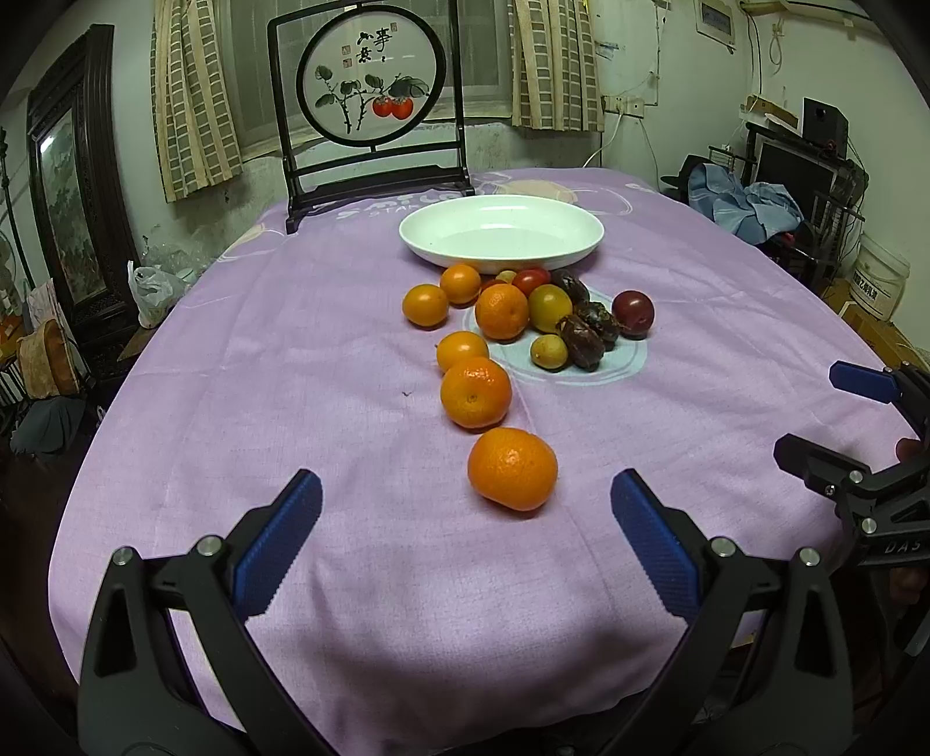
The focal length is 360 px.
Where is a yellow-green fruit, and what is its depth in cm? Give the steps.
Position in the image: (550, 353)
Edges: (530, 352), (567, 352)
Apparent size = 567 − 530 = 37 px
Physical size ≈ 2.7 cm
Depth = focal length × physical size ÷ apparent size = 360 × 2.7 ÷ 37 = 26.3 cm
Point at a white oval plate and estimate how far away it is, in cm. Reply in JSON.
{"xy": [489, 232], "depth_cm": 46.2}
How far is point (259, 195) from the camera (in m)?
1.08
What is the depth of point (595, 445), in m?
0.20
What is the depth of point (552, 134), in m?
1.11
